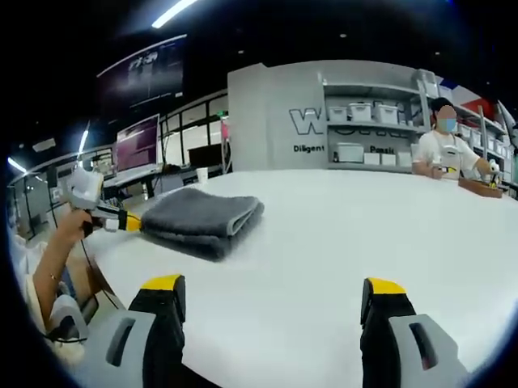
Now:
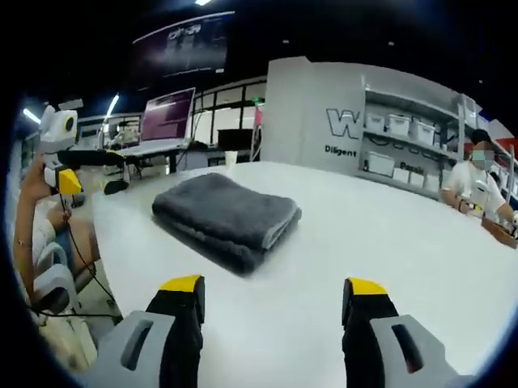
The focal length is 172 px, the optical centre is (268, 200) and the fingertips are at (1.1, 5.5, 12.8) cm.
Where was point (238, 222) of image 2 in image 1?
[208, 220]
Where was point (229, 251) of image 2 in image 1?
[203, 243]
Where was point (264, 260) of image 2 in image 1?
[232, 246]
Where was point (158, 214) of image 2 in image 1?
[144, 230]
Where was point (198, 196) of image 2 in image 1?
[175, 208]
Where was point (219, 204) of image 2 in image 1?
[193, 210]
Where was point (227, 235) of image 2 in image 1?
[200, 231]
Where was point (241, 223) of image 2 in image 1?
[210, 220]
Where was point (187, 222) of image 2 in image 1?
[168, 230]
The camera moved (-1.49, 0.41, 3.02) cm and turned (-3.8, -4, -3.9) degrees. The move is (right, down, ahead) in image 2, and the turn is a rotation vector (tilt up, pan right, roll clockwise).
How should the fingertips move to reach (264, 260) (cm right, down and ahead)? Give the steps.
Same point in image 1: (232, 246)
Lens distortion: too large to triangulate
Estimated depth ~ 18.8 cm
Right of the camera ~ -0.4 cm
Down from the camera ~ 6.9 cm
From the fingertips = (right, down, depth) - fingertips = (-0.4, 6.9, 18.8) - (1.1, 5.5, 12.8) = (-1.5, 1.4, 6.0) cm
Would closing now pinch that exact spot? no
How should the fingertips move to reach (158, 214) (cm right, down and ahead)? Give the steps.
Same point in image 1: (144, 230)
Lens distortion: too large to triangulate
Estimated depth ~ 27.7 cm
Right of the camera ~ -20.9 cm
Down from the camera ~ 2.6 cm
From the fingertips = (right, down, depth) - fingertips = (-20.9, 2.6, 27.7) - (1.1, 5.5, 12.8) = (-22.0, -2.9, 14.9) cm
Would closing now pinch that exact spot? no
